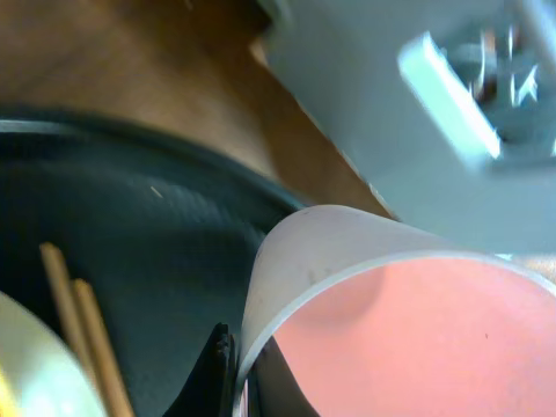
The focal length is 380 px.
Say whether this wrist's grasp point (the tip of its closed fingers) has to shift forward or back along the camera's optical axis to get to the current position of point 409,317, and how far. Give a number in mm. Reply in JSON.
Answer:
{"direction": "forward", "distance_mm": 41}

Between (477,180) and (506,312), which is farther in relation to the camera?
(477,180)

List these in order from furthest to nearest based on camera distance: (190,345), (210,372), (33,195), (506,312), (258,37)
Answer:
(258,37), (190,345), (33,195), (506,312), (210,372)

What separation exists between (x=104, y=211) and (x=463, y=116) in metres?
0.147

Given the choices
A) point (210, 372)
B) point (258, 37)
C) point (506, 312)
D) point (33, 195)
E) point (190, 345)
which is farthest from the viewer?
point (258, 37)

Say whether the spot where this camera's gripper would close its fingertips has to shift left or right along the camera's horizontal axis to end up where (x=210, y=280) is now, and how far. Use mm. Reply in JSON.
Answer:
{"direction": "left", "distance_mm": 21}

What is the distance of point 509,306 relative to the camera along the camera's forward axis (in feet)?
0.365

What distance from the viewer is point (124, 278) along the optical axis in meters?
0.151

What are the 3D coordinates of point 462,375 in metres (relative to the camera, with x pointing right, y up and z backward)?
(0.057, -0.052, -0.121)

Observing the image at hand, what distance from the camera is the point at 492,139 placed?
0.517 ft

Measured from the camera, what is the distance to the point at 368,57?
149 mm

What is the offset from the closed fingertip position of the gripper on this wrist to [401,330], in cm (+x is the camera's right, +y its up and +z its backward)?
(5.3, -0.9, -4.2)

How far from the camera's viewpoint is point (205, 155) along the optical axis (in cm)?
15.0

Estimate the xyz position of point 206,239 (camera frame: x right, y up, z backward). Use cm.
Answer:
(-3.2, -1.4, -16.7)

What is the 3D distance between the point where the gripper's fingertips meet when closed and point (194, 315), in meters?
0.076

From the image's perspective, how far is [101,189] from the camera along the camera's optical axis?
14.7 centimetres

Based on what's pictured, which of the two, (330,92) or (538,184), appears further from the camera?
(330,92)

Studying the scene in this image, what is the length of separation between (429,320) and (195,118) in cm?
12.4

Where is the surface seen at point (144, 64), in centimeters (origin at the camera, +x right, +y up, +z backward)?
(-5.9, 6.3, -15.9)

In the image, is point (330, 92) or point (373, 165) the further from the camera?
point (373, 165)

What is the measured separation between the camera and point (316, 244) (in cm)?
10.1

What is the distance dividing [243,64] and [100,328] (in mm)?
134

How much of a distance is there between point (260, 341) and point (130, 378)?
0.341ft

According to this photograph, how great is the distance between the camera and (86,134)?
13.6 cm

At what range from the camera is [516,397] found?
0.362 feet

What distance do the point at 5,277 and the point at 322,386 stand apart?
0.402ft

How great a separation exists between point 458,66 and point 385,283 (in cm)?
16.3
